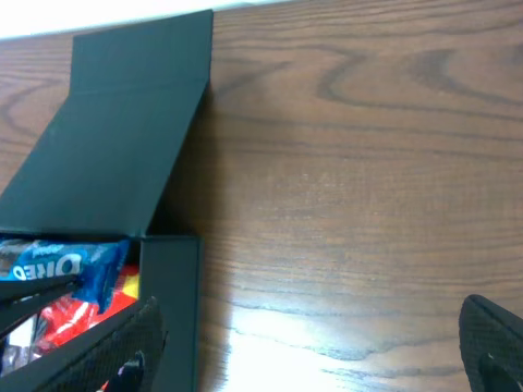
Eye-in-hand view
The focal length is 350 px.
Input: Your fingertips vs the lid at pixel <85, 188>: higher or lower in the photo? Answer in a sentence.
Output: The fingertips are lower in the photo.
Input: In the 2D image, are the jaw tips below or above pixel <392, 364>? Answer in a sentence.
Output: The jaw tips appear above pixel <392, 364> in the 2D image.
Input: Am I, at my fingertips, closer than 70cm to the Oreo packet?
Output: Yes.
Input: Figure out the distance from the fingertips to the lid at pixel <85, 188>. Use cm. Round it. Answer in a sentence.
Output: It's 32cm.
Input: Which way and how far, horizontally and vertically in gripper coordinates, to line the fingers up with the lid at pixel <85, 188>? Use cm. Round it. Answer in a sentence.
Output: It's 21cm to the left and 6cm down in the gripper's frame.
